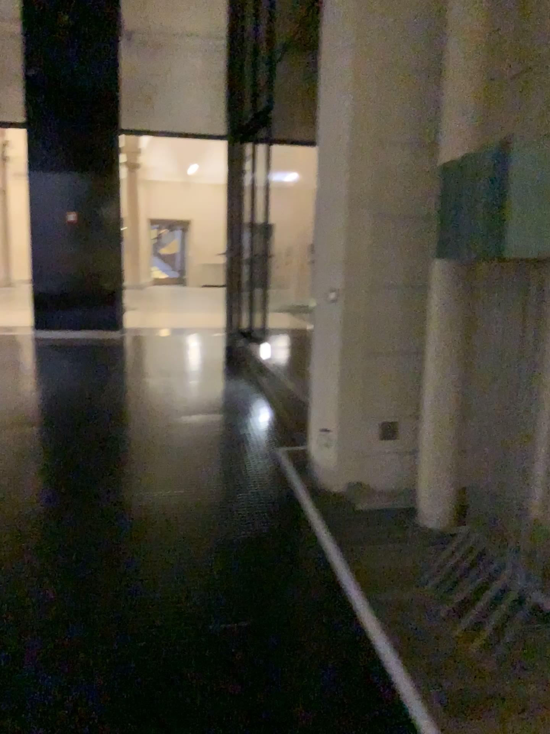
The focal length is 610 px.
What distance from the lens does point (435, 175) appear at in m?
3.15

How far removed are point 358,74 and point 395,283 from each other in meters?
1.19

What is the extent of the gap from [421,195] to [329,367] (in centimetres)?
110

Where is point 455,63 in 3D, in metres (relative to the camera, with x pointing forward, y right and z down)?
(3.45, 1.03, -1.67)

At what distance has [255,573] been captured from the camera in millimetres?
2535

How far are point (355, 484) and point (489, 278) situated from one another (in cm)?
149

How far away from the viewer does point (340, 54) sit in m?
3.40

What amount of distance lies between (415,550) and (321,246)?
1768 millimetres

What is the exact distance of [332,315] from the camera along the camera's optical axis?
3.59m

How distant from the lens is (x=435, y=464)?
3.11 meters

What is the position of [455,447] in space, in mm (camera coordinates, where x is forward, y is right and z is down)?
(3027, 901, 438)

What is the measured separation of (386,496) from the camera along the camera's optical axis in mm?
3777

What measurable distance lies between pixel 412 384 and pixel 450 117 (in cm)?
154

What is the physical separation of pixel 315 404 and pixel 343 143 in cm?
154

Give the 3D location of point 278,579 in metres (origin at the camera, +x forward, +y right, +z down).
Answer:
(2.50, 0.02, 0.90)

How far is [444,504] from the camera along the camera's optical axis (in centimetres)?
318

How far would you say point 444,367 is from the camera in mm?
2949

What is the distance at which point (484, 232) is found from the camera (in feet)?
7.32
